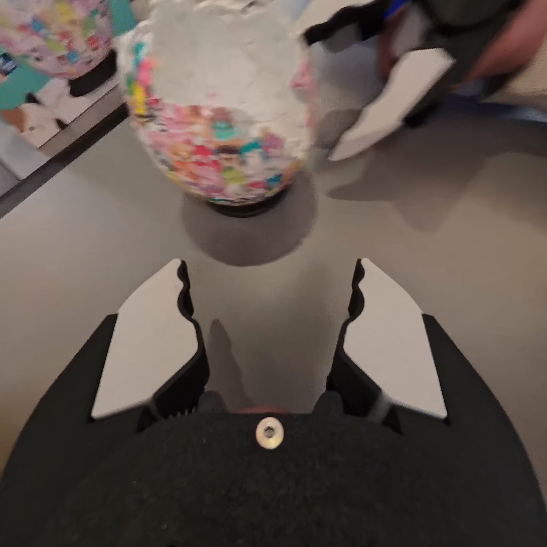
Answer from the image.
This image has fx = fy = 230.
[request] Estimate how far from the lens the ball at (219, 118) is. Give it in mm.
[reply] 120 mm
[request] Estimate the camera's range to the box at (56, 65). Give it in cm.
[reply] 23.7 cm
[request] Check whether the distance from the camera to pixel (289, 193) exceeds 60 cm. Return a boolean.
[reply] False
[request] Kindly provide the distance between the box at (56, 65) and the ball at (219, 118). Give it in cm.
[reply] 26.5 cm
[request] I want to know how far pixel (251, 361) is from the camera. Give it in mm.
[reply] 181 mm
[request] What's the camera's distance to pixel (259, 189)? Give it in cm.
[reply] 16.2 cm
